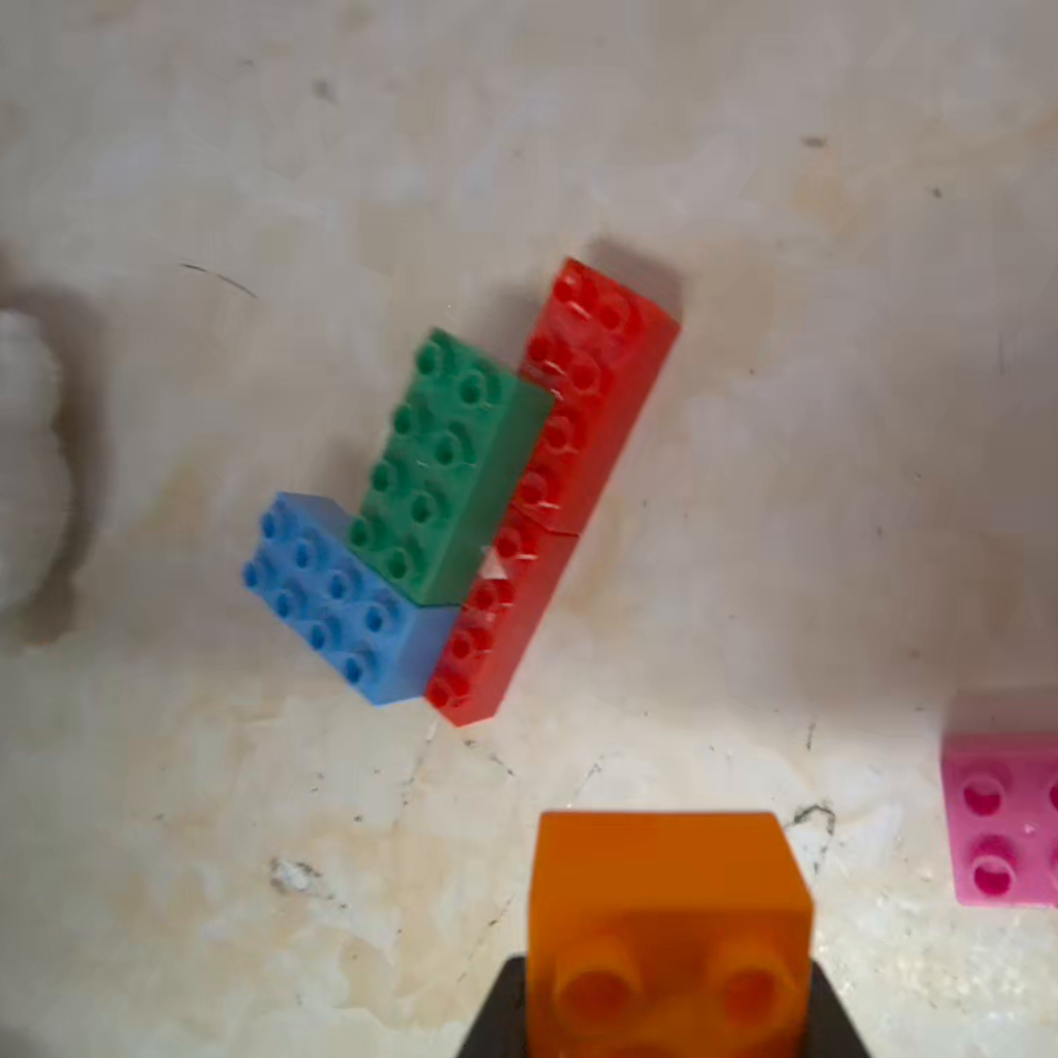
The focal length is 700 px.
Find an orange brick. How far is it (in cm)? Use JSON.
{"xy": [670, 903], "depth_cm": 7.9}
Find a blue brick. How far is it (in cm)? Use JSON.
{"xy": [325, 592], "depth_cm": 20.5}
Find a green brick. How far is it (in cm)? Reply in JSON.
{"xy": [470, 416], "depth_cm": 18.6}
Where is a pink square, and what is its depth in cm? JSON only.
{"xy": [1022, 783], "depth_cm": 15.3}
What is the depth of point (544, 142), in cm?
22.0
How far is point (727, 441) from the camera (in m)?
0.198
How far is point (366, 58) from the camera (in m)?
0.248
